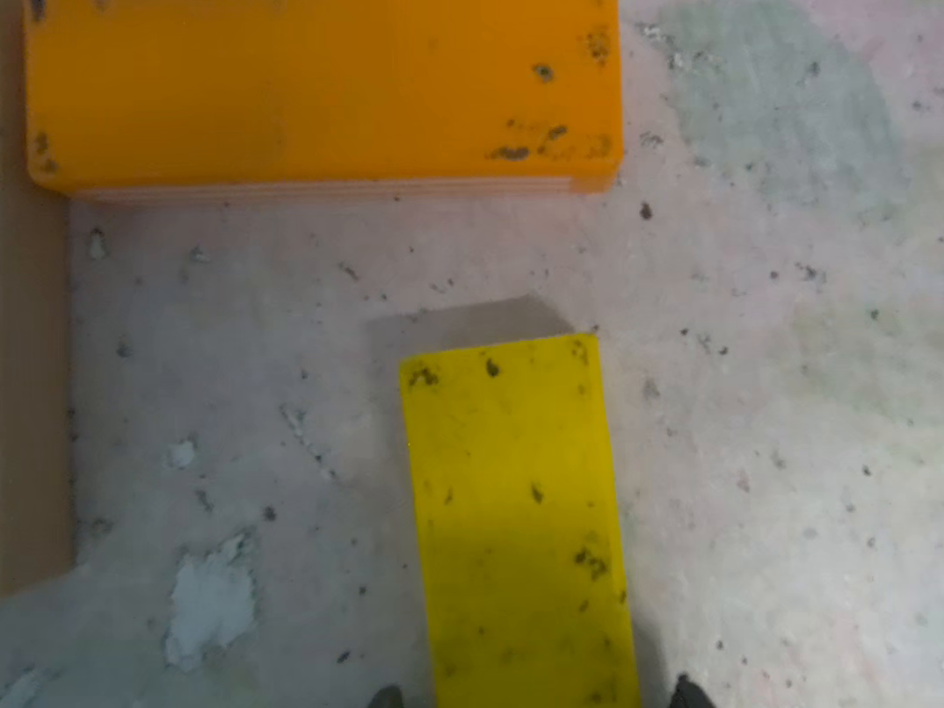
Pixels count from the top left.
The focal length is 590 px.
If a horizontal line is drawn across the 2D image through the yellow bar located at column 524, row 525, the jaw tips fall below it.
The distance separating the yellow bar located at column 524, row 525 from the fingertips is 3.1 cm.
